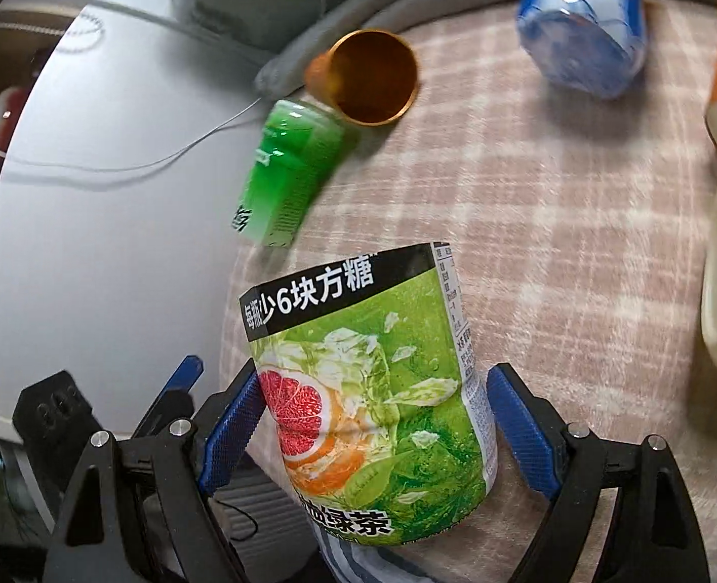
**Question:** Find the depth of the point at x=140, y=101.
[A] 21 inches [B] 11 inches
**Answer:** [B] 11 inches

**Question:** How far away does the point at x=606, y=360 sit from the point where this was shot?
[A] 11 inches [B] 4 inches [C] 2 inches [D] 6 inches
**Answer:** [B] 4 inches

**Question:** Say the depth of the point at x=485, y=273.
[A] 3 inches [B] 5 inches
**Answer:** [B] 5 inches

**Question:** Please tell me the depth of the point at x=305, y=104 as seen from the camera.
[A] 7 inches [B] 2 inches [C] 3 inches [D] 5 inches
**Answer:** [A] 7 inches

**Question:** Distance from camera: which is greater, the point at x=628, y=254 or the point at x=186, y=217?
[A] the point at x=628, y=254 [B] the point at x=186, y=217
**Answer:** [B] the point at x=186, y=217

